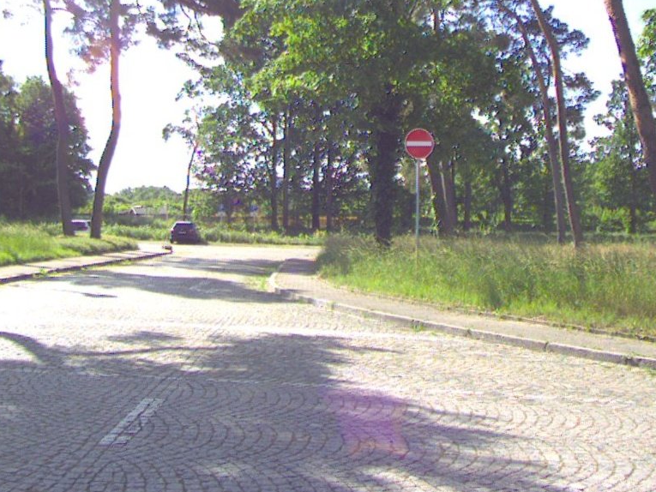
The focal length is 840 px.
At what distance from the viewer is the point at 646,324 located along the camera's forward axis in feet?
39.9

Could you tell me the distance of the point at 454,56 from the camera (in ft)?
68.7

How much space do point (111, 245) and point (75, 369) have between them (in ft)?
93.0

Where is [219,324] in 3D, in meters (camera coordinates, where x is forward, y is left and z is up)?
(11.53, 1.51, -1.04)

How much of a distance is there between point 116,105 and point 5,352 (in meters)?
30.9

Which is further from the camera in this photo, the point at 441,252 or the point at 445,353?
the point at 441,252

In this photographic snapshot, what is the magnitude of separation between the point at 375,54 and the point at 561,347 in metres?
9.72

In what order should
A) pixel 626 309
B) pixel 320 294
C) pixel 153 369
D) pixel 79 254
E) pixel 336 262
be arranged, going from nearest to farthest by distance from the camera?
1. pixel 153 369
2. pixel 626 309
3. pixel 320 294
4. pixel 336 262
5. pixel 79 254

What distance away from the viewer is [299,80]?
1967cm

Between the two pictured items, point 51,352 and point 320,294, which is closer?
point 51,352

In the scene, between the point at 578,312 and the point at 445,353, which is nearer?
the point at 445,353

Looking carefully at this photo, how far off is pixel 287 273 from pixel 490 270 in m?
7.26

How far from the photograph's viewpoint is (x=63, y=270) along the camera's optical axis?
20.7m

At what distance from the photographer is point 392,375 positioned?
8.29 m

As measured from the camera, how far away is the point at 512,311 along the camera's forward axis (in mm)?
13882

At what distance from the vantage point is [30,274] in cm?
1944

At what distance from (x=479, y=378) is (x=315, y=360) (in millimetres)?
1794

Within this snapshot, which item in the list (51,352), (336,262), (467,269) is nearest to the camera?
(51,352)

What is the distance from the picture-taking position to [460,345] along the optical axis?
35.5ft

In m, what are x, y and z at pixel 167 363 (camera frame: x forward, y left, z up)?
(8.47, 1.63, -1.13)

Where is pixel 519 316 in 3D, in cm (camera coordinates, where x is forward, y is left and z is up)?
(1328, -292, -104)

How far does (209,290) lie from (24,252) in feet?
37.3

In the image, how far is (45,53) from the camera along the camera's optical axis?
4357 cm
